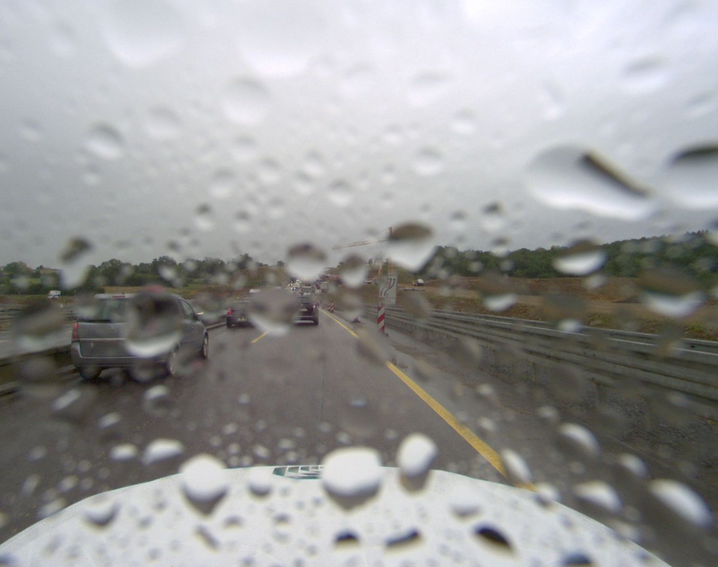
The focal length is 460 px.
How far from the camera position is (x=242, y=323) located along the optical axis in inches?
870

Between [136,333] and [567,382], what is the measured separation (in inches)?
299

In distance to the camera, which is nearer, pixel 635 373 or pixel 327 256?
pixel 635 373

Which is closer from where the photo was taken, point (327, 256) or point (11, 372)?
point (11, 372)

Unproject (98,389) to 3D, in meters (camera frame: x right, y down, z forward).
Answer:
(-4.20, 1.68, 6.81)

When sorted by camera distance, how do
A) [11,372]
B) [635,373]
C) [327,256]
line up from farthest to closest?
[327,256]
[11,372]
[635,373]

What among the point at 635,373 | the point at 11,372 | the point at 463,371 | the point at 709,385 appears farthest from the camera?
the point at 463,371

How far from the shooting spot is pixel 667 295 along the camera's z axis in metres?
41.7

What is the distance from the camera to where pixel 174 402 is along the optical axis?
643 centimetres

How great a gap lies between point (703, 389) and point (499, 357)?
732 centimetres

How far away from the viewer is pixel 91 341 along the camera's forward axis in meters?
6.90

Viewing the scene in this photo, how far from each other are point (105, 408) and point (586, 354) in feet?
23.7

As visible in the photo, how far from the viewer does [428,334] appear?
1778 centimetres

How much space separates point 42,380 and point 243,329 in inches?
552

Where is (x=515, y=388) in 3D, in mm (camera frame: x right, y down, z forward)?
(2498, 1706, 7814)

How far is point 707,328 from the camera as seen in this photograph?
601 inches

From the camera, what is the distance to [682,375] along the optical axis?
16.7 ft

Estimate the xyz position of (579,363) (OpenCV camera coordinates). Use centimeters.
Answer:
(319, 118, 718)

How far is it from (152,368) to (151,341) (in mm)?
443

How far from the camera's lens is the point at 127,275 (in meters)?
7.25

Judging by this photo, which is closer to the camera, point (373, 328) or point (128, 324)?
point (128, 324)

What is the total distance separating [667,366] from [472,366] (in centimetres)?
518

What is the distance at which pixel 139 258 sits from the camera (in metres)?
7.18
